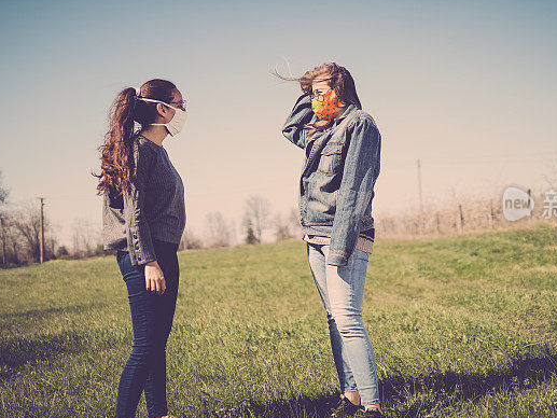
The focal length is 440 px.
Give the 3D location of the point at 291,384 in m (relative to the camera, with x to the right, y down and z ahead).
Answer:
(0.12, 1.52, 3.86)

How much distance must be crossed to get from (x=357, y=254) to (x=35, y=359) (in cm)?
479

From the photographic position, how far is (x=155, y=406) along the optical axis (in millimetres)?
3029

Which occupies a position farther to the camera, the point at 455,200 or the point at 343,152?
the point at 455,200

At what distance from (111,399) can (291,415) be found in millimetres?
1603

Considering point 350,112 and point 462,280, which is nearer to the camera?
point 350,112

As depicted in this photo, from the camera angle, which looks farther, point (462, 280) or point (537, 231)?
point (537, 231)

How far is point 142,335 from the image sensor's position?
9.16 feet

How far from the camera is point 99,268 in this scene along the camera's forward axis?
25244 mm

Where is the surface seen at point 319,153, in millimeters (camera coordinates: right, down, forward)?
(292, -388, 3059)

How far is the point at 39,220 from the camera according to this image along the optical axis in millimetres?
52227

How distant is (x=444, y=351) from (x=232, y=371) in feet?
7.12

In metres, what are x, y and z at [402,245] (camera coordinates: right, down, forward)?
(6.54, 1.89, 22.73)

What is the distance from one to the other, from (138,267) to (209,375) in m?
2.04

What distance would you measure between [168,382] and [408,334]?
111 inches

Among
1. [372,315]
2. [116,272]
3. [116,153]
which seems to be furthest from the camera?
[116,272]

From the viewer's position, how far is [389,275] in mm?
12421

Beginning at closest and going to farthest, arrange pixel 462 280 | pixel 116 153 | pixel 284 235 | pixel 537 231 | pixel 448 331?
pixel 116 153 → pixel 448 331 → pixel 462 280 → pixel 537 231 → pixel 284 235

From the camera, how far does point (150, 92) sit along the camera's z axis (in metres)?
3.00

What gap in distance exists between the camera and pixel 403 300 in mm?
8586

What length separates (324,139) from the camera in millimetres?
3032

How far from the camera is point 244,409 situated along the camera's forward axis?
3342mm

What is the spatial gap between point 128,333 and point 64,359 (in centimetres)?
122
